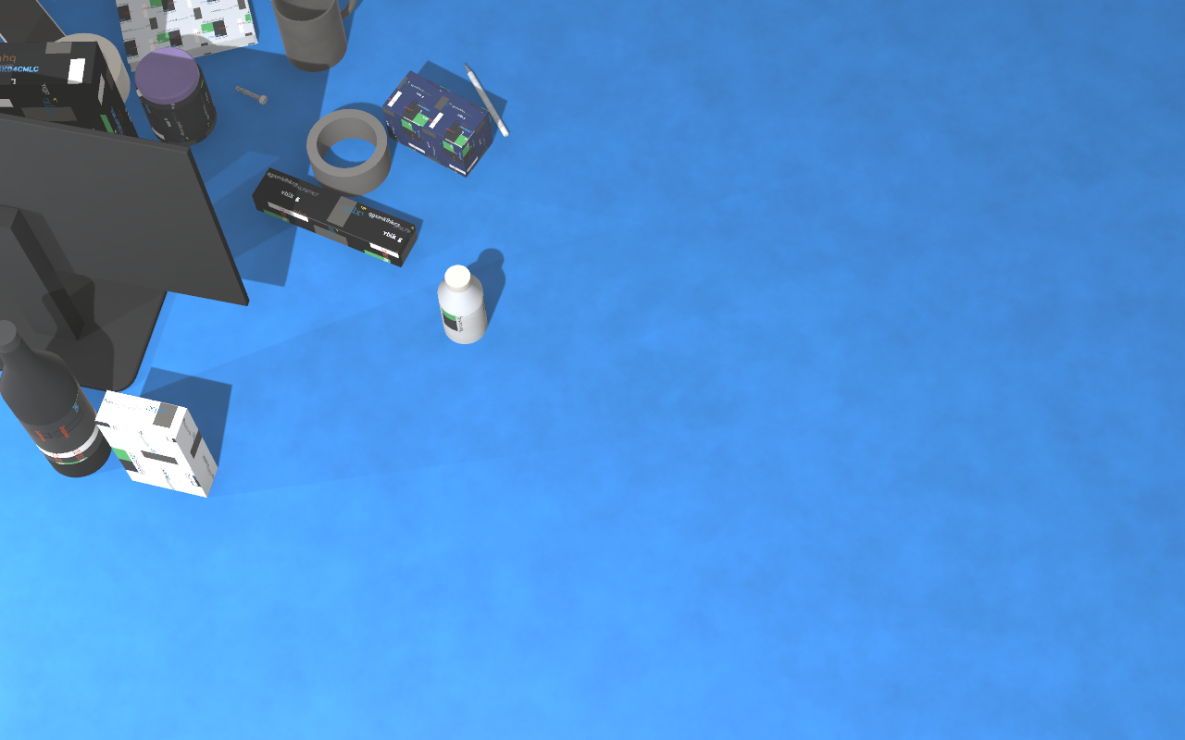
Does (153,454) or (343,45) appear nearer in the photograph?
(153,454)

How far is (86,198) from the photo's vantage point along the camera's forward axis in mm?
1903

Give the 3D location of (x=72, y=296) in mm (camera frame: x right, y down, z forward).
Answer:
(-640, -91, 2217)

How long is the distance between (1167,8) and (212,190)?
4.194 feet

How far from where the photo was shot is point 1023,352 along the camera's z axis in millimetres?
2177

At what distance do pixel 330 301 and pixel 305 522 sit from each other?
0.29 m

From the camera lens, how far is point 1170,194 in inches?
89.43

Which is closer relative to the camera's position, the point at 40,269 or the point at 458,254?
the point at 40,269

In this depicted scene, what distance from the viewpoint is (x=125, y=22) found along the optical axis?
7.824 feet

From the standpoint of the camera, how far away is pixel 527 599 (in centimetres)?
204.9

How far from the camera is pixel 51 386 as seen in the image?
194.8 centimetres

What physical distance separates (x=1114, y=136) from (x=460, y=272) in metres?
0.87

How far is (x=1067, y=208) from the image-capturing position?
2265 mm

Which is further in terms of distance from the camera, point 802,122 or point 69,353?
point 802,122

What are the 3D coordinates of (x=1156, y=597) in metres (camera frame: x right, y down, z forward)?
(0.639, 0.257, 2.041)

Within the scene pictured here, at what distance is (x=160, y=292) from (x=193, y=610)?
0.41 meters

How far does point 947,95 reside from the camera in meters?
2.34
